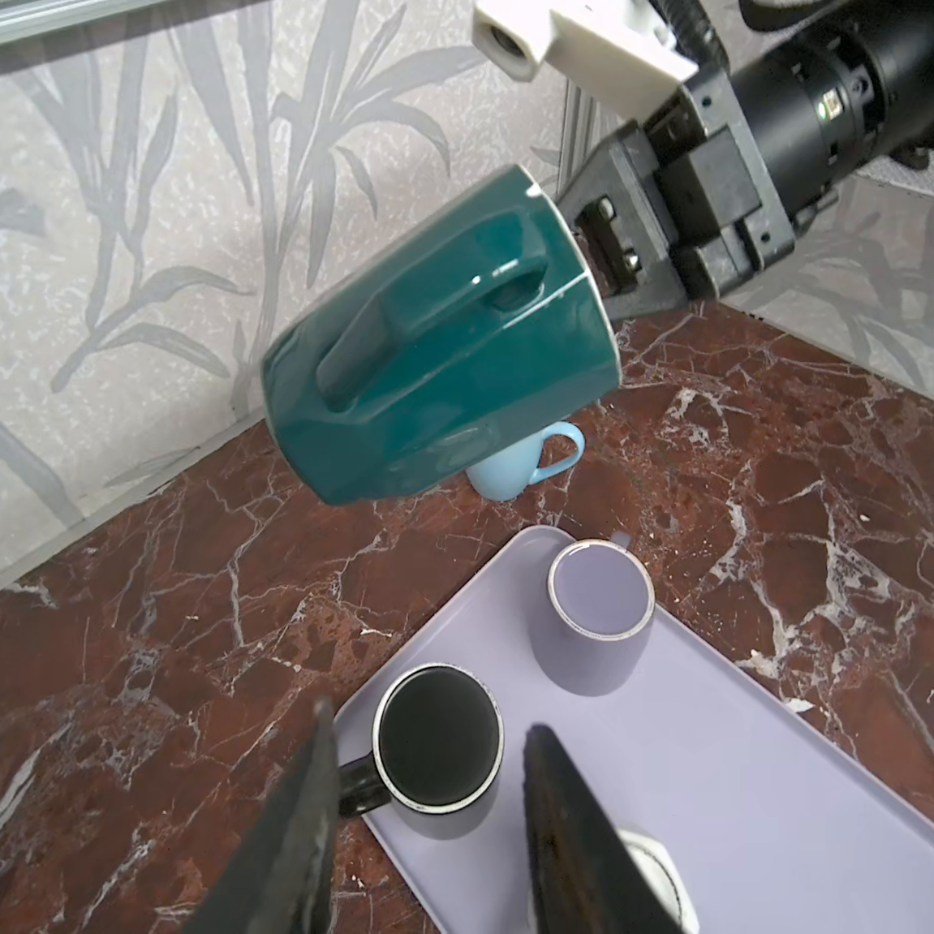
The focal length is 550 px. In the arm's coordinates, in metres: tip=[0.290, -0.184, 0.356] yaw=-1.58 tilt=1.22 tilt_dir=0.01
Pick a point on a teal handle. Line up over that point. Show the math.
Teal handle: at (492, 262)
Going straight down, the gripper lands at: (471, 923)
Gap right in the image: about 0.018 m
Gap up in the image: about 0.096 m
Image right, in the arm's axes = (cos(yaw), sin(yaw)) = (cos(-1.58), sin(-1.58)) = (-0.009, -1.000)
Image up, in the arm's axes = (-sin(yaw), cos(yaw)) = (1.000, -0.009)
Move = gap right * image right + gap up * image up = 0.018 * (-0.009, -1.000) + 0.096 * (1.000, -0.009) = (0.096, -0.019) m
New position = tip + move = (0.290, -0.184) + (0.096, -0.019) = (0.386, -0.203) m
Distance to move = sqrt(0.096^2 + (-0.019)^2) = 0.098 m
Lined up before moving (within 0.02 m)? 0.098 >= 0.02, so no
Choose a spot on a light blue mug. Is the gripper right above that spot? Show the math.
Light blue mug: at (508, 472)
Going straight down, the gripper lands at: (471, 923)
Gap right in the image: about 0.051 m
Gap up in the image: about 0.298 m
Image right, in the arm's axes = (cos(yaw), sin(yaw)) = (cos(-1.58), sin(-1.58)) = (-0.009, -1.000)
Image up, in the arm's axes = (-sin(yaw), cos(yaw)) = (1.000, -0.009)
Move = gap right * image right + gap up * image up = 0.051 * (-0.009, -1.000) + 0.298 * (1.000, -0.009) = (0.298, -0.054) m
New position = tip + move = (0.290, -0.184) + (0.298, -0.054) = (0.588, -0.238) m
Distance to move = sqrt(0.298^2 + (-0.054)^2) = 0.303 m
Lined up (within 0.02 m)? 0.303 >= 0.02, so no
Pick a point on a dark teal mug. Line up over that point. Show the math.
Dark teal mug: at (459, 347)
Going straight down, the gripper lands at: (471, 923)
Gap right in the image: about 0.009 m, ignoring height (the point only appears left of the landing spot because of the viewpoint)
Gap up in the image: about 0.097 m
Image right, in the arm's axes = (cos(yaw), sin(yaw)) = (cos(-1.58), sin(-1.58)) = (-0.009, -1.000)
Image up, in the arm's axes = (-sin(yaw), cos(yaw)) = (1.000, -0.009)
Move = gap right * image right + gap up * image up = 0.009 * (-0.009, -1.000) + 0.097 * (1.000, -0.009) = (0.097, -0.010) m
New position = tip + move = (0.290, -0.184) + (0.097, -0.010) = (0.387, -0.194) m
Distance to move = sqrt(0.097^2 + (-0.010)^2) = 0.098 m
Lined up before moving (within 0.02 m)? 0.098 >= 0.02, so no
